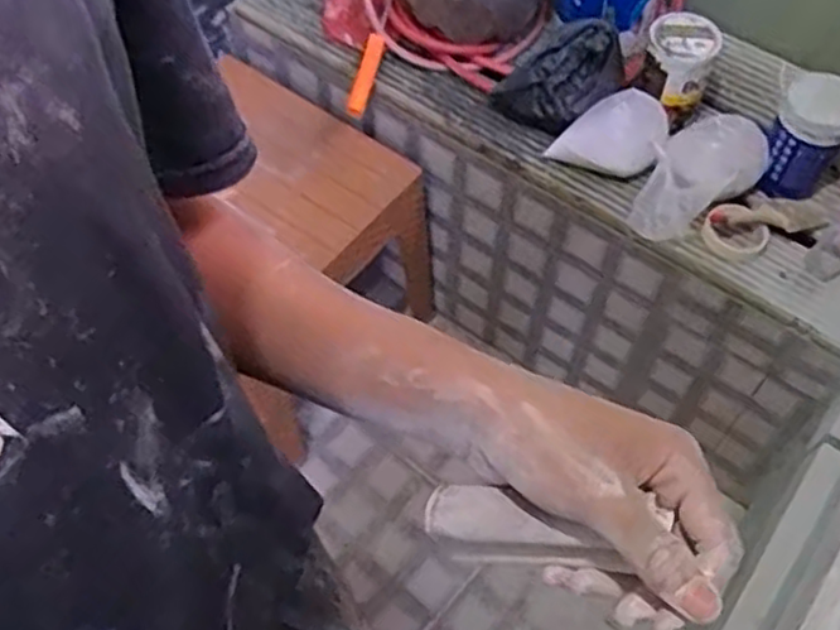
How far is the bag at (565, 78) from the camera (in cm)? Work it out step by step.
Edges: (504, 117), (617, 32)
Physical size: about 21.8 cm
Apparent size = sqrt((617 - 504)^2 + (117 - 32)^2) = 141 px
Focal length: about 810 px
Depth = focal length * physical size / apparent size = 810 * 21.8 / 141 = 125.2 cm
